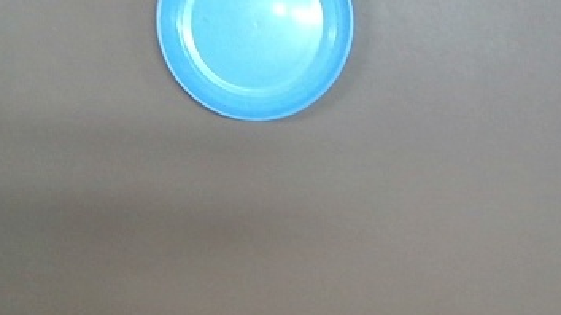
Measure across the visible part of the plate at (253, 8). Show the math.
Actual size ~ 19.6 cm
Edges: (158, 21), (352, 21)
Size in pixels = 352 - 158 = 194 px
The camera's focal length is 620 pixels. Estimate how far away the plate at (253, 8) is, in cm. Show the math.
Depth = focal length * actual size / size in pixels = 620 * 19.6 / 194 = 62.6 cm
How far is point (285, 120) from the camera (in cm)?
65.6
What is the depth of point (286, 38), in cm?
63.7
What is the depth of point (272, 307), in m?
0.69
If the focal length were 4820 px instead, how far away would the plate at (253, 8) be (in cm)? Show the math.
Depth = focal length * actual size / size in pixels = 4820 * 19.6 / 194 = 487.0 cm
